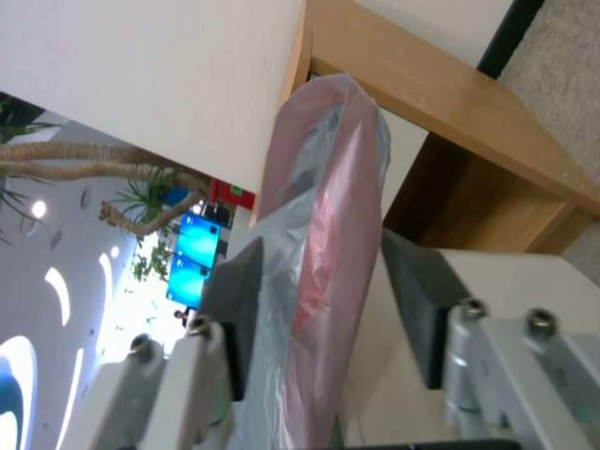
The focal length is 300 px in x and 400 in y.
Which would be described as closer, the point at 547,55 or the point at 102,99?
the point at 547,55

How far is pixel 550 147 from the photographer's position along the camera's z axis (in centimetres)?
46.2

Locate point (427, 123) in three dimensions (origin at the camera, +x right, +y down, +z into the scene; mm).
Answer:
(142, -88, 347)

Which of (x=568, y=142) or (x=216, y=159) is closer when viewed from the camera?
(x=568, y=142)

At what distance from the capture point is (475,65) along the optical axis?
663 millimetres

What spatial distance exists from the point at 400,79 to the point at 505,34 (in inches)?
16.44

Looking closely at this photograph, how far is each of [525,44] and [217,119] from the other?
2.204 feet

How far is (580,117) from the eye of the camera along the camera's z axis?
1.573 ft

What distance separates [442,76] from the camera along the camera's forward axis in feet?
1.59

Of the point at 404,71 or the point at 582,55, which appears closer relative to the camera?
the point at 404,71

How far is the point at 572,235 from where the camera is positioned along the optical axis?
436mm

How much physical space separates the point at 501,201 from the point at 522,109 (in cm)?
15.8

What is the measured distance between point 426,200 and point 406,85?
1.206 feet

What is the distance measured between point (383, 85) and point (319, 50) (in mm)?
78

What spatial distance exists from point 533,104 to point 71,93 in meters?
0.99

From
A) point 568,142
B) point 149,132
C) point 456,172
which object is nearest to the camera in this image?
point 568,142

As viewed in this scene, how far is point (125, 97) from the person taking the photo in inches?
27.78

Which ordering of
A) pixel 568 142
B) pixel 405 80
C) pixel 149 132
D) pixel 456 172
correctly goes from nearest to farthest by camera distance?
pixel 405 80 → pixel 568 142 → pixel 456 172 → pixel 149 132

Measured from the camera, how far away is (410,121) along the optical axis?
1.155 feet

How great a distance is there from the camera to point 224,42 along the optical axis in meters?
0.64

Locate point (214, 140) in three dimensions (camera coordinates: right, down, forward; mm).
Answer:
(-221, -157, 753)

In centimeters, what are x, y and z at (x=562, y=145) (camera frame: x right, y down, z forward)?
(42.2, -9.8, 49.3)

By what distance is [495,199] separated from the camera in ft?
1.69
